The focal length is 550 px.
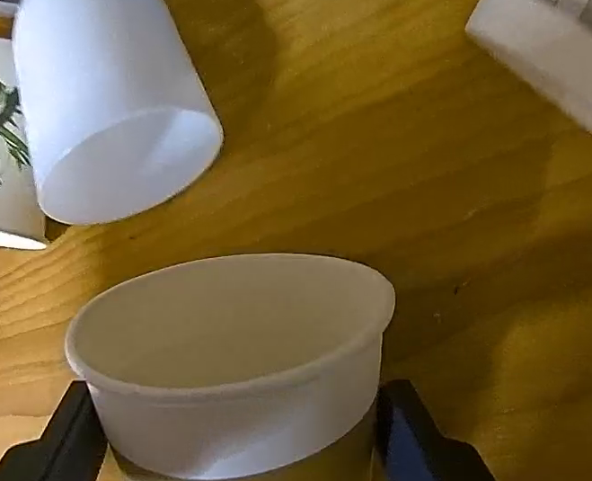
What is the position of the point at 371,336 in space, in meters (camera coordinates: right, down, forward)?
(0.013, 0.016, 0.094)

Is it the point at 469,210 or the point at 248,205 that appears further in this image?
the point at 248,205

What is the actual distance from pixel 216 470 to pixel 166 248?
0.129 metres

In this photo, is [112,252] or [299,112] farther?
[112,252]

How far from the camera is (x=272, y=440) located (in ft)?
0.276

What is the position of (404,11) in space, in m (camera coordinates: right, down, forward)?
(0.035, -0.071, 0.160)

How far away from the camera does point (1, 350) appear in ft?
0.870

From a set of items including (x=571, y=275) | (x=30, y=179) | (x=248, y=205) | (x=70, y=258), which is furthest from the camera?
(x=70, y=258)

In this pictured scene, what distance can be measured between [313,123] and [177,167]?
0.165 feet

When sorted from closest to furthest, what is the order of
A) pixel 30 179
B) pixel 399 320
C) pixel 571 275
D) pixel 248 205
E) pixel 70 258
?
pixel 571 275, pixel 399 320, pixel 248 205, pixel 30 179, pixel 70 258

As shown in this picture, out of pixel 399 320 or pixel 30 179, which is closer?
pixel 399 320

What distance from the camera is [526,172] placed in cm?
14.1

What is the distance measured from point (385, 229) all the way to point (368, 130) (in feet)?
0.100

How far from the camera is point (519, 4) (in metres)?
0.094

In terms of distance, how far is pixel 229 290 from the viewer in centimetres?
12.8

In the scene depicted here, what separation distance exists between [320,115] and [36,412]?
200 mm

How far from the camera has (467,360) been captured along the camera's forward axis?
0.146 meters

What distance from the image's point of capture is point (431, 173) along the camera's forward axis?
0.154m

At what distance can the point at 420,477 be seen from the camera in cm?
8.8

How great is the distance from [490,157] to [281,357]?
0.276 feet

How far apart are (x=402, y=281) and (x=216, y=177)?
7.6 cm

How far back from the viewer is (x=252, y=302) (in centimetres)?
12.3

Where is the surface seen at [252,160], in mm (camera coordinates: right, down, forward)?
(-14, -27, 186)
